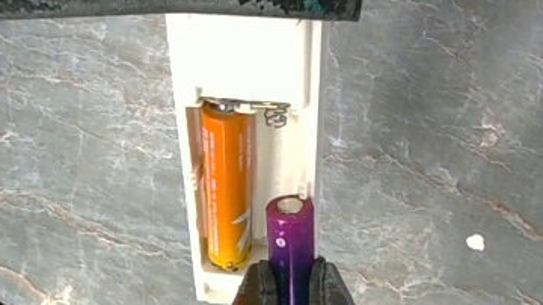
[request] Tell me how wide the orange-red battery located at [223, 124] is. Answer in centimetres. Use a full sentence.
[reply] Edge to edge, the orange-red battery located at [223, 124] spans 1.0 centimeters.
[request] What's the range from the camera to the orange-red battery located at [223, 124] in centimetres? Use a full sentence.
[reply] From the viewpoint of this photo, the orange-red battery located at [223, 124] is 13.0 centimeters away.
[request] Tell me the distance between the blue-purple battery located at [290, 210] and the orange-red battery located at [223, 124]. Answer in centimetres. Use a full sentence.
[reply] A straight line from the blue-purple battery located at [290, 210] to the orange-red battery located at [223, 124] would be 2.2 centimeters long.
